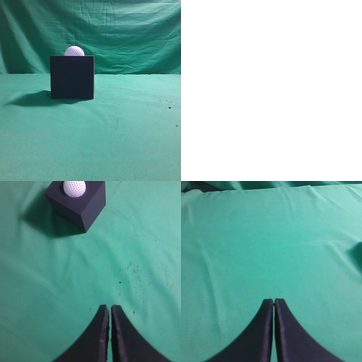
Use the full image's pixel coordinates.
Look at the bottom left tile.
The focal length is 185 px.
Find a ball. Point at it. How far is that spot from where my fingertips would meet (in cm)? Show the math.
Where the fingertips would meet: pixel (108, 303), depth ≈ 12.1 cm
Ball: pixel (74, 188), depth ≈ 32.7 cm
Forward = object depth - fingertip depth = 32.7 - 12.1 = 20.6 cm
Right of the fingertips ≈ -6.1 cm
Down from the fingertips ≈ -16.0 cm
Distance = √(forward² + right² + down²) = √(20.6² + (-6.1)² + (-16.0)²) = 26.8 cm
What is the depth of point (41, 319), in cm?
37.0
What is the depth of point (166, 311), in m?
0.367
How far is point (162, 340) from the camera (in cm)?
35.4
